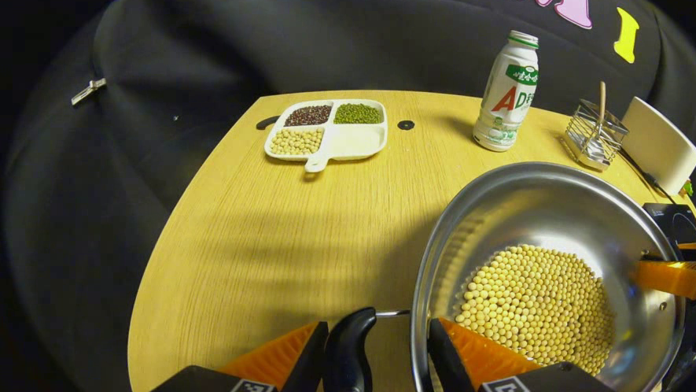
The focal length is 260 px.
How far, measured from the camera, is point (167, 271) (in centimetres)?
20.5

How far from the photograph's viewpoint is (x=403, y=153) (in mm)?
319

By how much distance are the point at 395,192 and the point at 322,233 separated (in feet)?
0.307

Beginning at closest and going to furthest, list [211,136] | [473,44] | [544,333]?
1. [544,333]
2. [473,44]
3. [211,136]

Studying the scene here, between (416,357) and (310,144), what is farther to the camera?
(310,144)

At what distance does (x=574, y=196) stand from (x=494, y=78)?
0.642 feet

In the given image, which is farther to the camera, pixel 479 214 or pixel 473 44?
pixel 473 44

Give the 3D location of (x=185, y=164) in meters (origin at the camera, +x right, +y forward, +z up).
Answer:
(-0.464, 0.608, 0.108)

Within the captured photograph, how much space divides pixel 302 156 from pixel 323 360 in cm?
24.7

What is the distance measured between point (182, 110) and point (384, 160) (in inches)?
21.77

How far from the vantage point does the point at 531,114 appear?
16.51 inches

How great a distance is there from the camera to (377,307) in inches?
6.98

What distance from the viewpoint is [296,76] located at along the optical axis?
49.6 cm

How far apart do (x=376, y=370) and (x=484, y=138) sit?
34.4cm

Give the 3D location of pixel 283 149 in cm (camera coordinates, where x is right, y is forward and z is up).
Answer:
(-8.5, 31.6, 6.9)

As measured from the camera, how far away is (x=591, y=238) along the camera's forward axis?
171 mm

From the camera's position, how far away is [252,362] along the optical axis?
0.084 meters

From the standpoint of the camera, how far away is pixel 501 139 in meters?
0.298

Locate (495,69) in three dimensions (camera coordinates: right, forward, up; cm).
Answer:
(18.1, 24.4, 19.0)

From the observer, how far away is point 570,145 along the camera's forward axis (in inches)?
12.16

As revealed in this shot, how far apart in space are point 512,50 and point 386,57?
323 mm

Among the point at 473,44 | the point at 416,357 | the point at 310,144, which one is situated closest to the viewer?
the point at 416,357

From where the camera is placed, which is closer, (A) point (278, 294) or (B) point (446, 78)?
(A) point (278, 294)
